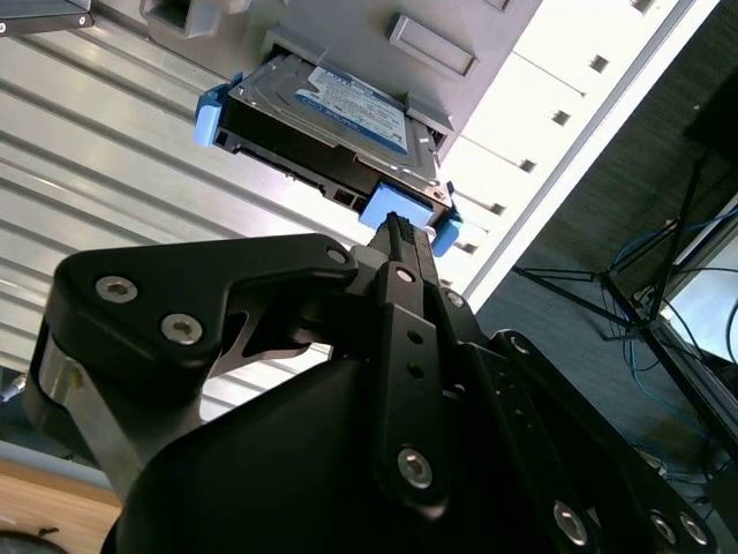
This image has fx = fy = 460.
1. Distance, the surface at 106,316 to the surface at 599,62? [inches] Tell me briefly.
Roughly 13.3 inches.
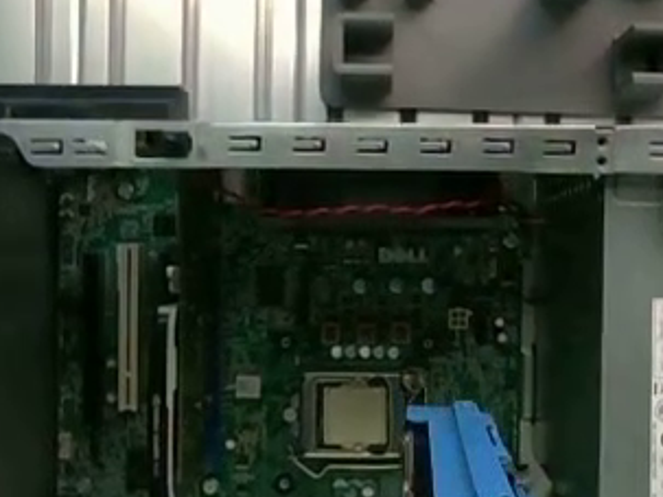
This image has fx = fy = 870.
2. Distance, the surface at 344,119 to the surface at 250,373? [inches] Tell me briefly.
Roughly 5.7 inches.
